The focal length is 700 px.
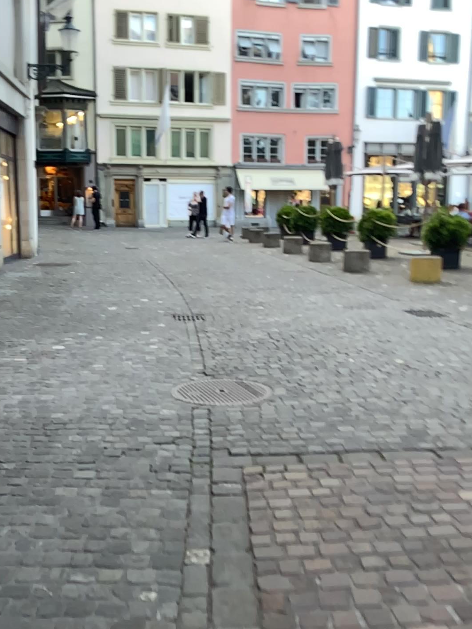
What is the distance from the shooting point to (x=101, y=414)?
14.0ft

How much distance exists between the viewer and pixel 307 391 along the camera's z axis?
4758 mm

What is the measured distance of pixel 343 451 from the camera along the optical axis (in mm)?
3639

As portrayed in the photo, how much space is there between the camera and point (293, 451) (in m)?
3.66

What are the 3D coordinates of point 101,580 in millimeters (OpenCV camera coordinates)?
(-460, 910, 2385)

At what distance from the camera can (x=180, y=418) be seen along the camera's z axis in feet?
13.8

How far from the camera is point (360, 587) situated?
235 cm

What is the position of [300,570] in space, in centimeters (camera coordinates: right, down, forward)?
(22, 90, 246)

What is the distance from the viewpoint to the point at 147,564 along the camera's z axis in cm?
251

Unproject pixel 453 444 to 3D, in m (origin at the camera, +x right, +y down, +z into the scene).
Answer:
(1.14, 0.69, 3.72)

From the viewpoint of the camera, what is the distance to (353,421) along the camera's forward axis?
4141mm

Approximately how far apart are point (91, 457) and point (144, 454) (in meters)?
0.27

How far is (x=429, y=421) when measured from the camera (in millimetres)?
4116
